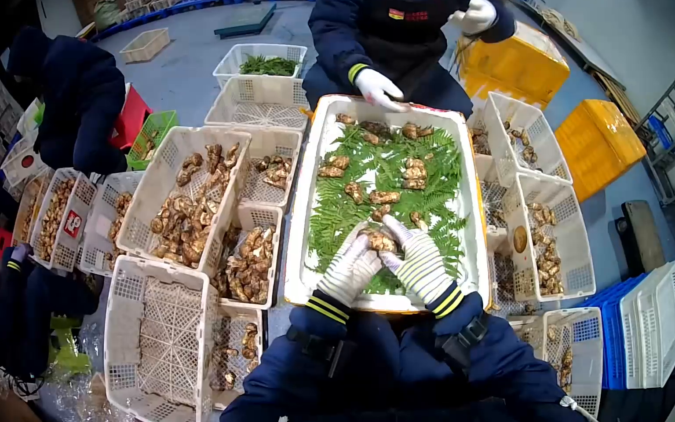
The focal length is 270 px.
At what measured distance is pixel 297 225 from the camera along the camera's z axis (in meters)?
0.58

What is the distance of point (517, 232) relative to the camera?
80.4cm

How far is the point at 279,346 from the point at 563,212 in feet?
3.92

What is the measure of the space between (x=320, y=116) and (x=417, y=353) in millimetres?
643

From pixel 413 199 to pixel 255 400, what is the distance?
600mm

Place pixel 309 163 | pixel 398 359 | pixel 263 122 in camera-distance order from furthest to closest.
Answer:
pixel 263 122 → pixel 309 163 → pixel 398 359

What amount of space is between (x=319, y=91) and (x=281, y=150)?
1.546 ft

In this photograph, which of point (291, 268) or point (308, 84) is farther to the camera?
point (308, 84)

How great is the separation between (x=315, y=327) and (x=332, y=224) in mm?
318

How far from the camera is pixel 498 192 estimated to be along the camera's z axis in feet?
3.77

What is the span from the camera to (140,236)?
77.3cm

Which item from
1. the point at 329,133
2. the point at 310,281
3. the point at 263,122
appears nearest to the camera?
the point at 310,281

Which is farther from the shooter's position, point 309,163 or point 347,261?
point 309,163

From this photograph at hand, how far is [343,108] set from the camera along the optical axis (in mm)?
768

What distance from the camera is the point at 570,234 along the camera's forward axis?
2.664 ft

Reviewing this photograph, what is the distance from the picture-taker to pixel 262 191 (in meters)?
1.13

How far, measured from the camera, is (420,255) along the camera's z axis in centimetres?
42.1

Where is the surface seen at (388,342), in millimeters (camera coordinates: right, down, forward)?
(105, 275, 511)

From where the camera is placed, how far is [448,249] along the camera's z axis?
64.9 cm

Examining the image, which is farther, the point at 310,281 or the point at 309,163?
the point at 309,163

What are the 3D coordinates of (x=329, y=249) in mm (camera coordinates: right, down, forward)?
(-19, 91, 643)

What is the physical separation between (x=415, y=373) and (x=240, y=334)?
0.67 meters

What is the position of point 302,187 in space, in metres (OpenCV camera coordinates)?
(-0.080, -0.055, 0.618)
